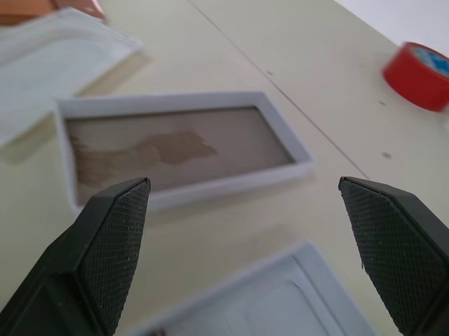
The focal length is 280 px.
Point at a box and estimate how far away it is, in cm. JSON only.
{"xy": [206, 145], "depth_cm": 22.8}
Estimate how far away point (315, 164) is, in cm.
24.9
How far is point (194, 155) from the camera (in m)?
0.217
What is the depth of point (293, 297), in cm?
16.6
